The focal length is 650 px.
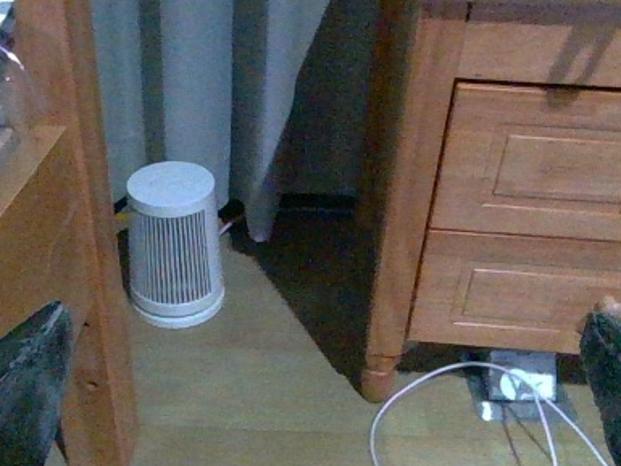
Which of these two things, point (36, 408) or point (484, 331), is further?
point (484, 331)

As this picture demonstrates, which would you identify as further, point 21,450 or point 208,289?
point 208,289

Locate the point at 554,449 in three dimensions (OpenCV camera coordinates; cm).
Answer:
(27.3, 24.2, 75.5)

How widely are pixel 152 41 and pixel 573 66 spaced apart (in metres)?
0.555

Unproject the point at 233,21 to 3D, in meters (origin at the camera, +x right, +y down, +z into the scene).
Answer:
(-0.110, -0.299, 0.890)

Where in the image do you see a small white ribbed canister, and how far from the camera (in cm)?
(176, 244), 80.7 cm

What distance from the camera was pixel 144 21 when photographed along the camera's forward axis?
0.841 meters

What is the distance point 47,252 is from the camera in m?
0.417

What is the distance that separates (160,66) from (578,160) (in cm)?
55.7

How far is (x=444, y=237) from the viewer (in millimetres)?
626

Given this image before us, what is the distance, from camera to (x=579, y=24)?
1.649 feet

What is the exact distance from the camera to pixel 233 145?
0.993 m

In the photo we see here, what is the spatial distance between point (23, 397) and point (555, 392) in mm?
835

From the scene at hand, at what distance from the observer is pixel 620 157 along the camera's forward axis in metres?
0.569

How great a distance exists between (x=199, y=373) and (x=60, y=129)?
44.0 centimetres

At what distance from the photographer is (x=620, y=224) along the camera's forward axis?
60.6 centimetres

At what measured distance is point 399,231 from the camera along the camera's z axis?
0.620 meters

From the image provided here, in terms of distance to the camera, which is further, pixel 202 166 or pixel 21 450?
pixel 202 166
